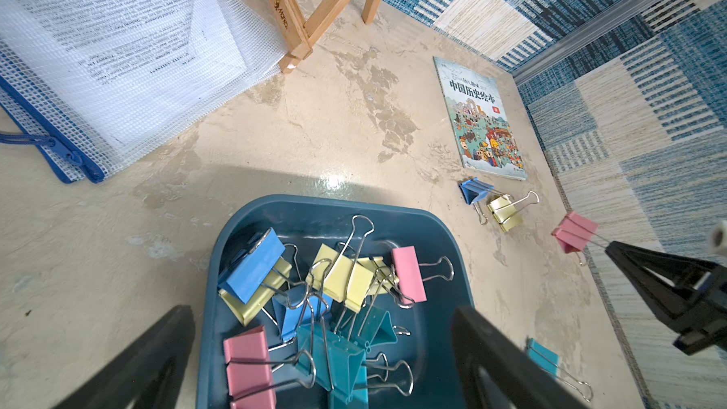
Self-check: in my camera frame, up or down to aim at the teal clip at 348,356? Go down.
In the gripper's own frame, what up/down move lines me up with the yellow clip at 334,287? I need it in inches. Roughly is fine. It's 4 inches down.
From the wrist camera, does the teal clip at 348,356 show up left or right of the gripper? Should be right.
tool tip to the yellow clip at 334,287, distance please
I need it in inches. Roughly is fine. 5 inches, roughly.
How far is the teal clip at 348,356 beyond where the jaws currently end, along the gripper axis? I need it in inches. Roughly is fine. 2 inches ahead.
